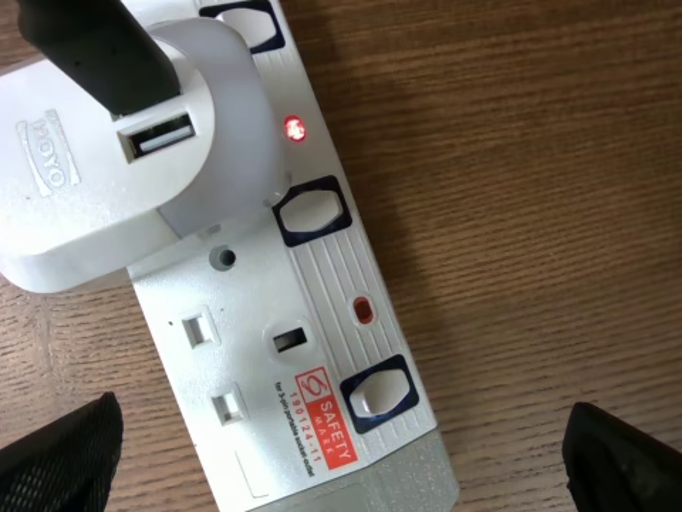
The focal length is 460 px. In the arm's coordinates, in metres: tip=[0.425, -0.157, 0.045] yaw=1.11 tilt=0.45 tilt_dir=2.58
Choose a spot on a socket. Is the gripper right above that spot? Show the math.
Socket: pixel (306, 356)
Spot straight below the gripper: (338, 386)
Error right in the image: about -0.008 m
Error up in the image: about 0.008 m
Image right, in the arm's axes = (cos(yaw), sin(yaw)) = (cos(1.11), sin(1.11)) = (0.445, 0.896)
Image up, in the arm's axes = (-sin(yaw), cos(yaw)) = (-0.896, 0.445)
Move = error right * image right + error up * image up = -0.008 * (0.445, 0.896) + 0.008 * (-0.896, 0.445) = (-0.011, -0.004) m
Goal = tip + move = (0.425, -0.157) + (-0.011, -0.004) = (0.414, -0.161) m
Distance to move = sqrt((-0.011)^2 + (-0.004)^2) = 0.012 m
Lined up (within 0.02 m)? 0.012 < 0.02, so yes
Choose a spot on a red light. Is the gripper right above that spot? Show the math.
Red light: pixel (296, 131)
Spot straight below the gripper: (338, 386)
Error right in the image: about -0.011 m
Error up in the image: about 0.068 m
Image right, in the arm's axes = (cos(yaw), sin(yaw)) = (cos(1.11), sin(1.11)) = (0.445, 0.896)
Image up, in the arm's axes = (-sin(yaw), cos(yaw)) = (-0.896, 0.445)
Move = error right * image right + error up * image up = -0.011 * (0.445, 0.896) + 0.068 * (-0.896, 0.445) = (-0.066, 0.020) m
Goal = tip + move = (0.425, -0.157) + (-0.066, 0.020) = (0.359, -0.137) m
Distance to move = sqrt((-0.066)^2 + 0.020^2) = 0.069 m
Lined up (within 0.02 m)? 0.069 >= 0.02, so no
